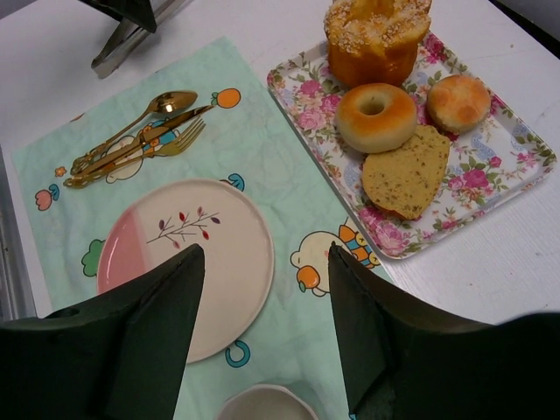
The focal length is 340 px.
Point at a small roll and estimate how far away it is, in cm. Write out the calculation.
Position in the image: (459, 100)
Edges: (433, 120), (484, 84)
Size in pixels = sqrt((484 - 433)^2 + (120 - 84)^2) = 62 px
Real size ≈ 6.6 cm
Distance = focal length * real size / size in pixels = 340 * 6.6 / 62 = 36.2 cm
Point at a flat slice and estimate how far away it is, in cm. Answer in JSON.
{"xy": [407, 171], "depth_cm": 36.2}
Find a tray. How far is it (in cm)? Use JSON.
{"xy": [516, 131], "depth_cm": 37.9}
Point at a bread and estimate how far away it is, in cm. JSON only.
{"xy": [376, 39], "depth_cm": 35.7}
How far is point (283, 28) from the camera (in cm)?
49.6
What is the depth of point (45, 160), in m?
0.483
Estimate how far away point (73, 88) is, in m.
0.524
